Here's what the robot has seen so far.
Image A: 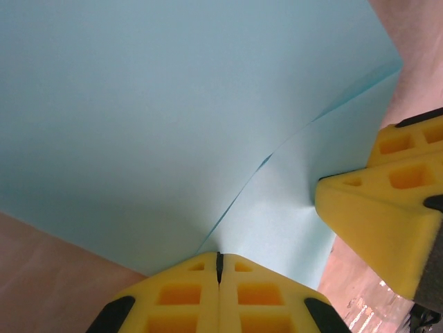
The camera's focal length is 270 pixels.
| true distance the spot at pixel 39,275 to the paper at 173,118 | 4.8 cm |
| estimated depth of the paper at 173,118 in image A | 6.9 cm |
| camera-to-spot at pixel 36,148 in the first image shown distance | 5.4 cm |
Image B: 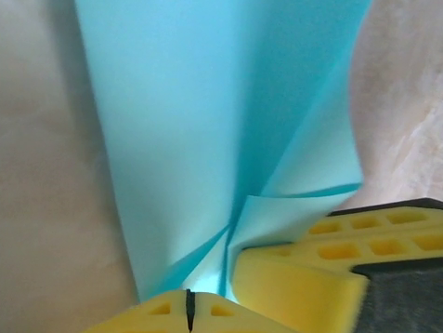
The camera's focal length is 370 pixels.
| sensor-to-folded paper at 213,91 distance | 8.2 cm |
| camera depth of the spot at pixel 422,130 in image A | 9.1 cm |
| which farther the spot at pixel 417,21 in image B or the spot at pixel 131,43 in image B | the spot at pixel 417,21 in image B |
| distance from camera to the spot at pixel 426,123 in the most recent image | 23.2 cm |
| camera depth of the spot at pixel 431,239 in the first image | 6.6 cm |
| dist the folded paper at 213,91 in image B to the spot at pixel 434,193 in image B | 27.2 cm |
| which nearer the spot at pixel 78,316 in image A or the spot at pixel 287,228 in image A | the spot at pixel 78,316 in image A |
